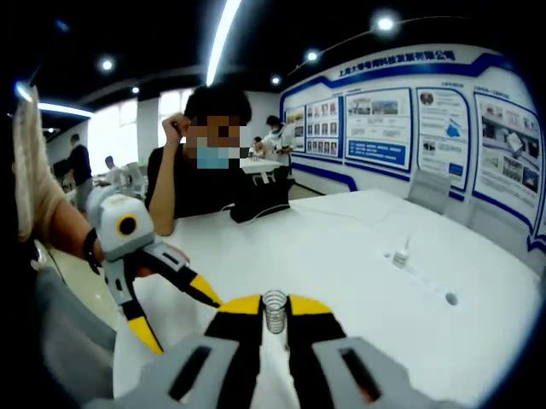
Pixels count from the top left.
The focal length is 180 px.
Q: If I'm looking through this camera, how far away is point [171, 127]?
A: 0.397 m
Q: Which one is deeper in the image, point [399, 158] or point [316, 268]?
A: point [399, 158]
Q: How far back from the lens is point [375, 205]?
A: 0.720 m
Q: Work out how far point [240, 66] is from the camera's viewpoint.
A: 3.011 m
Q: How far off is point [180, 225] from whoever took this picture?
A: 0.549 m
